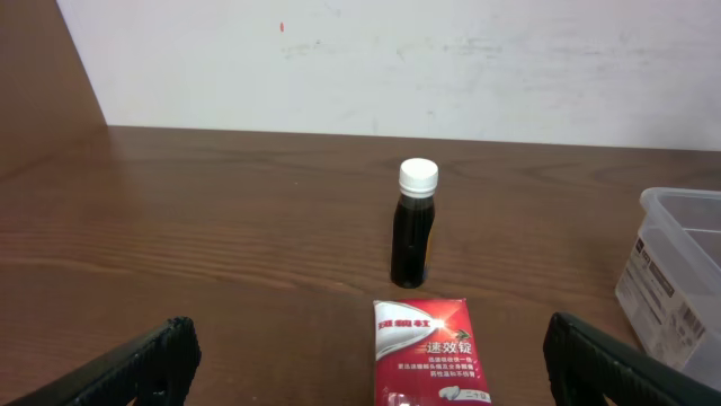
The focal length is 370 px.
Query: Could you tell me whether the white cap would fit into a gap 5 centimeters wide? Return a boolean.
Result: True
Query: distance camera the container at (669, 283)
[cm]
Result: 23.7 centimeters.
Query: Where along the depth axis is the white cap, counting from the camera, in cm?
Result: 28.0 centimeters.
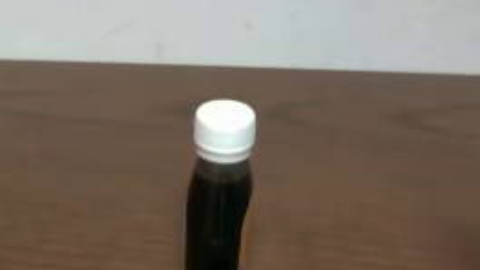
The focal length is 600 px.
Query: distance camera the white cap
[cm]
Result: 28.2 centimeters.
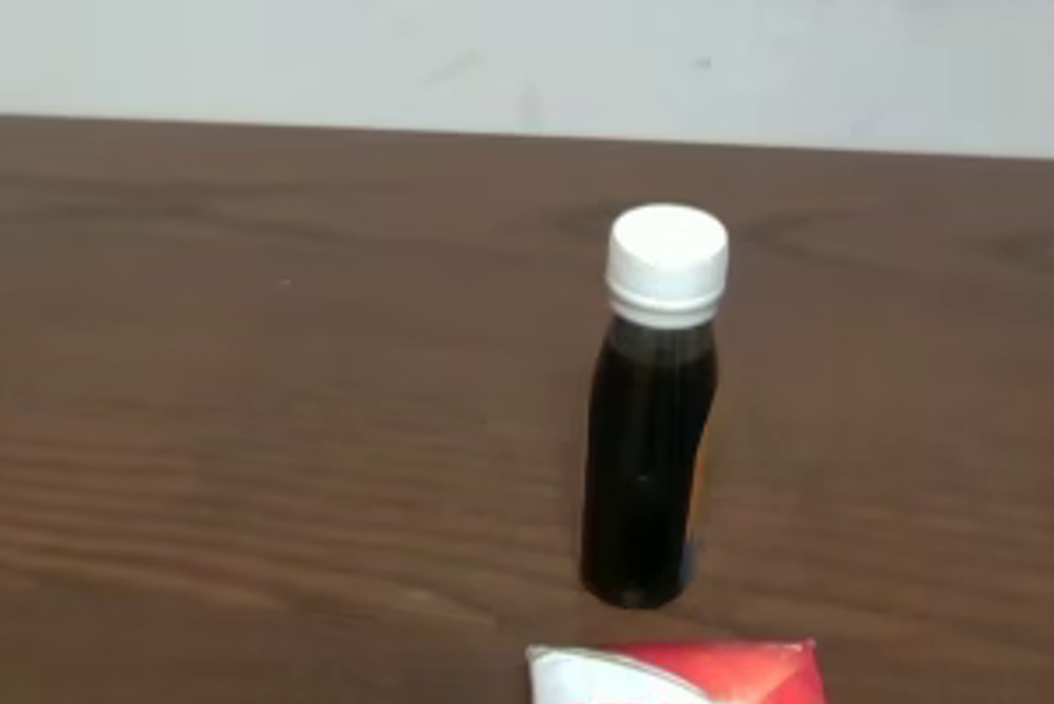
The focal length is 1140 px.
Query: distance camera the white cap
[cm]
Result: 28.1 centimeters.
